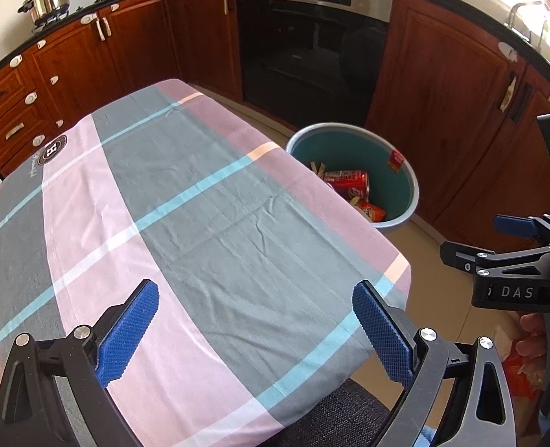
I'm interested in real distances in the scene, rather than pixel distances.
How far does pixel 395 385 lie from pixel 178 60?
1.767 metres

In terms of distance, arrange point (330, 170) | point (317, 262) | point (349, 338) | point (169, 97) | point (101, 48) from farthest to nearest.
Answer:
point (101, 48)
point (330, 170)
point (169, 97)
point (317, 262)
point (349, 338)

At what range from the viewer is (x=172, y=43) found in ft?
3.182

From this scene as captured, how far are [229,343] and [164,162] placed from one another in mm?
233

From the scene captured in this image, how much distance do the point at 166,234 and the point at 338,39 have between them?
69.5 cm

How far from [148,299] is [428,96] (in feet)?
2.305

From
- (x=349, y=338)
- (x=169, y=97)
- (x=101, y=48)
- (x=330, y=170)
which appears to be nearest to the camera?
(x=349, y=338)

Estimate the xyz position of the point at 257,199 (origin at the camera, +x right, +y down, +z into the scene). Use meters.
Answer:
(-0.018, -0.026, 0.255)

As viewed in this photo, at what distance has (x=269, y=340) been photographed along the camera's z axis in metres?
0.178

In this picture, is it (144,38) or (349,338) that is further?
(144,38)

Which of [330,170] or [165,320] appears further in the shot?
[330,170]

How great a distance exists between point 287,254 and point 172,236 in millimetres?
114

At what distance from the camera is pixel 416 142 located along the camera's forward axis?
0.594 metres

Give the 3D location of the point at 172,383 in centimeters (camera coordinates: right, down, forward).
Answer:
(-7.9, 13.1, 15.1)

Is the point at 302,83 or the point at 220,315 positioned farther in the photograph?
the point at 302,83

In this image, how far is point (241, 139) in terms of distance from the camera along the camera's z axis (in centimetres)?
30.7

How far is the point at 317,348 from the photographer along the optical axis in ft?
0.575

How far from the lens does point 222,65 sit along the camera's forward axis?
37.57 inches

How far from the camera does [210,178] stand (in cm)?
26.8

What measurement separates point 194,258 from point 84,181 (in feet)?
0.730

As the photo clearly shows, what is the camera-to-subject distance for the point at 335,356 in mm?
172

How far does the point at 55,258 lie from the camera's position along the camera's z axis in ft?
0.649

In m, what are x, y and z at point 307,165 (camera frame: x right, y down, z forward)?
(0.067, -0.115, 0.474)
